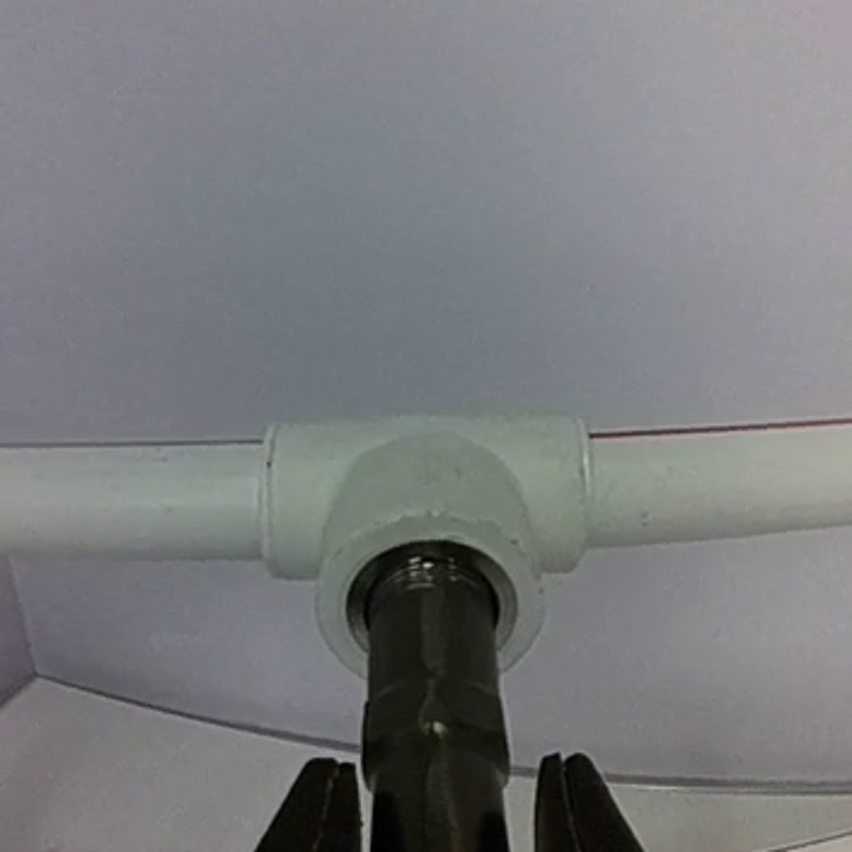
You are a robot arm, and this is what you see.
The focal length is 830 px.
Turning the picture 90 degrees clockwise into portrait, which half would hold the white pipe seen at <59, 502>, the top or bottom? -> top
If the white pipe seen at <59, 502> were knocked straight sideways toward the closer of the photo's left and right edges, which edge would it head for, left or right? -> left
